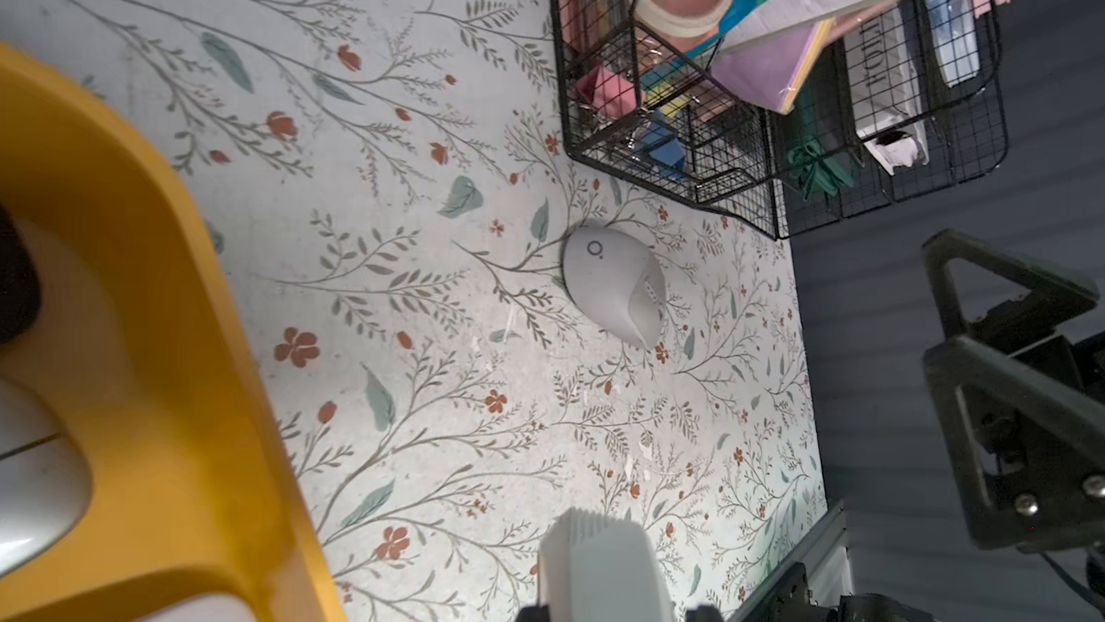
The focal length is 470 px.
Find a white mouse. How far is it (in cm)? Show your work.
Pixel: (612, 272)
Edges: (564, 249), (661, 310)
Size in pixels = sqrt((661 - 564)^2 + (310 - 249)^2) = 115 px
Physical size: about 8.4 cm
Depth = focal length * physical size / size in pixels = 470 * 8.4 / 115 = 34.3 cm
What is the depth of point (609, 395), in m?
0.355
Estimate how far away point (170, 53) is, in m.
0.182
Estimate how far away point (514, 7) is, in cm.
32.2
